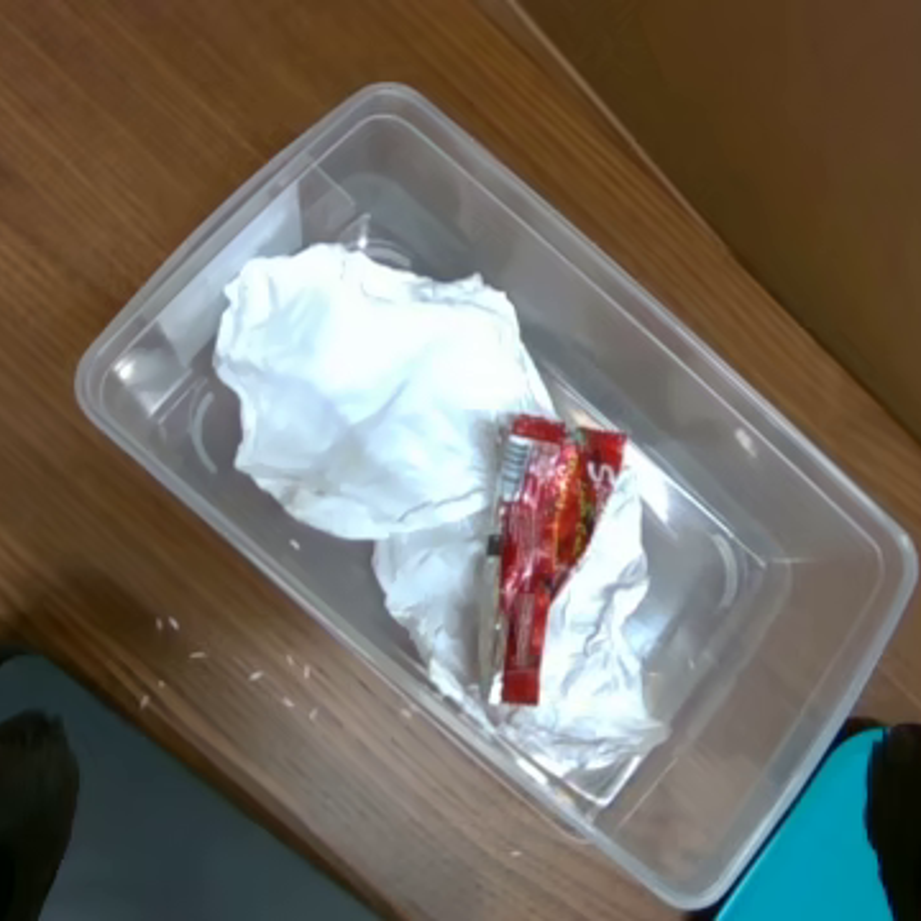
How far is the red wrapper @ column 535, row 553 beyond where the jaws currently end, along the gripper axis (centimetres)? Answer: approx. 26.0 centimetres
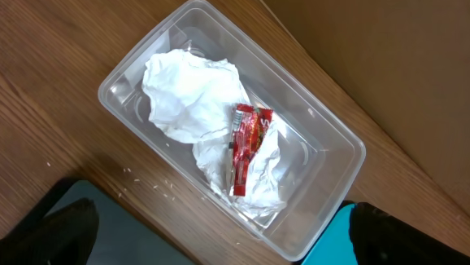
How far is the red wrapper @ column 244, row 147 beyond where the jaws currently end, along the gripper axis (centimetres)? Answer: approx. 25.8 centimetres
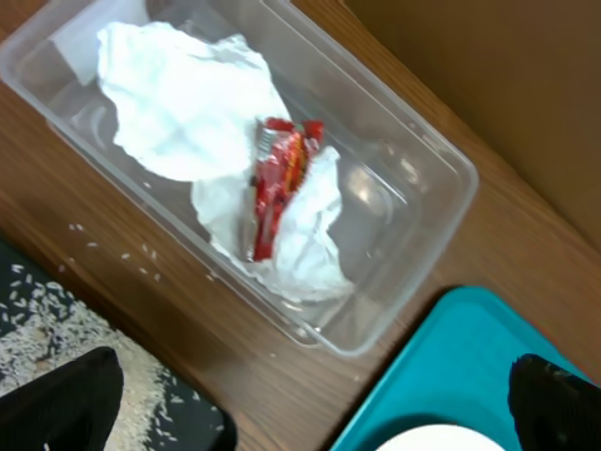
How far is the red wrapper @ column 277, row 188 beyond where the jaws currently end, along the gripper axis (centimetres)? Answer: approx. 25.7 centimetres
